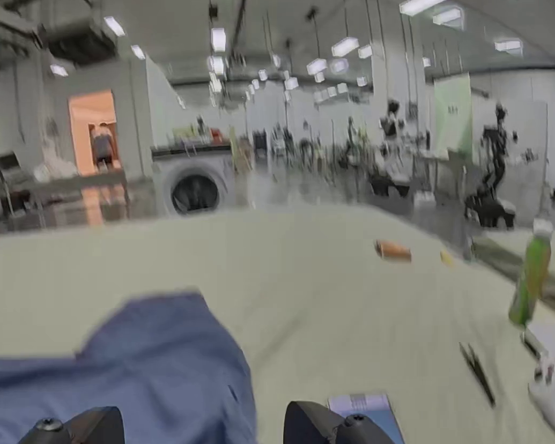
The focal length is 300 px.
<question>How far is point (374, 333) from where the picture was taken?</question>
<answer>43cm</answer>
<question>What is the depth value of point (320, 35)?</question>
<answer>802cm</answer>
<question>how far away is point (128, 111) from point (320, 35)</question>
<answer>579cm</answer>
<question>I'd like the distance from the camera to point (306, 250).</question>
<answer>76cm</answer>
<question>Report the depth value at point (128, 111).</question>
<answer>623cm</answer>
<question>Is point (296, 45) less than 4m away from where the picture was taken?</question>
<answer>no</answer>
